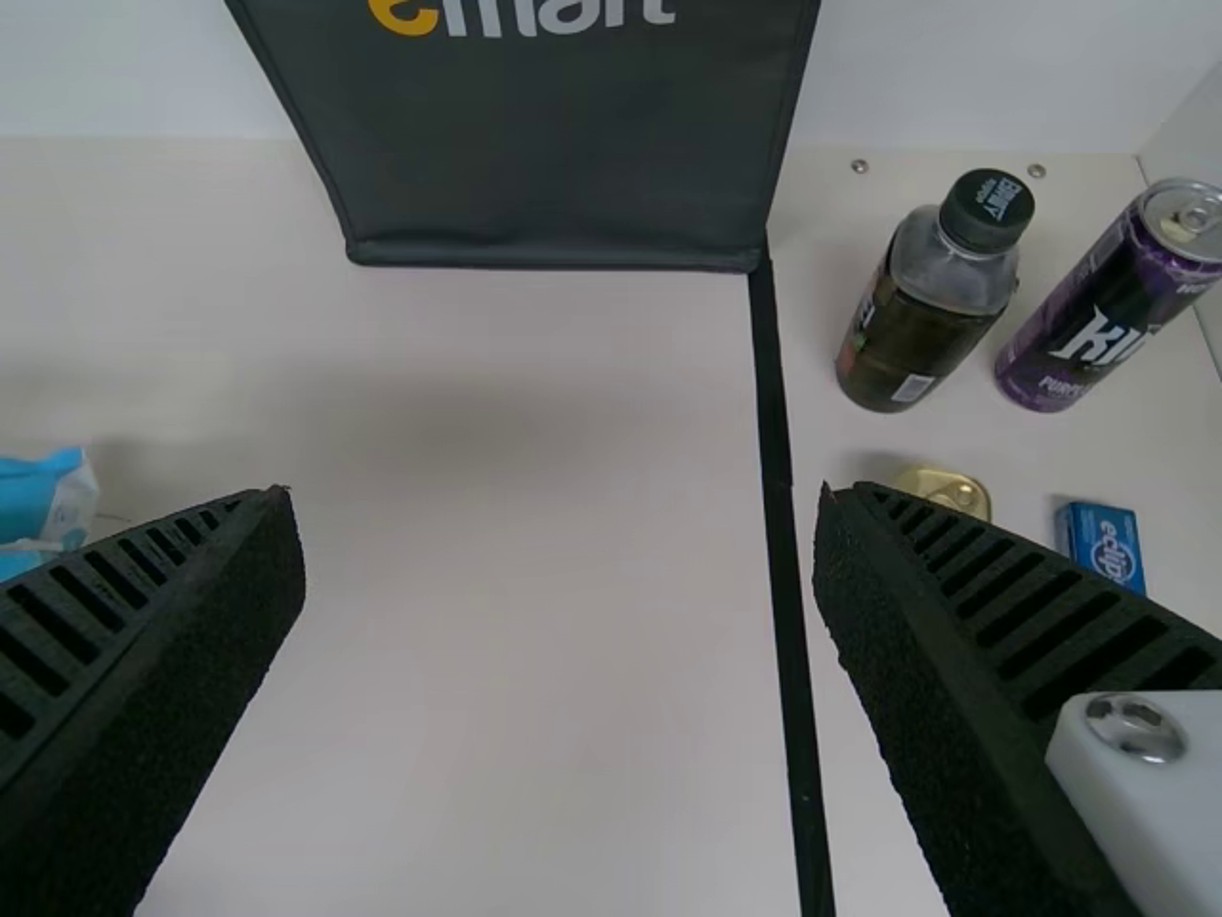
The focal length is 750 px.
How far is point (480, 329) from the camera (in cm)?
52.2
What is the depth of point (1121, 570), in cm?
42.6
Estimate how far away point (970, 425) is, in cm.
49.6
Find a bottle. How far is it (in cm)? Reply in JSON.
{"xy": [944, 281], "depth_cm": 38.5}
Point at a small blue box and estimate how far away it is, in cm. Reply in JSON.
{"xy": [1096, 535], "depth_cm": 43.3}
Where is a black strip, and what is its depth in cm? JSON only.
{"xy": [766, 339], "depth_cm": 52.2}
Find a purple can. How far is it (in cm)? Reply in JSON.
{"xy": [1156, 258], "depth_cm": 36.6}
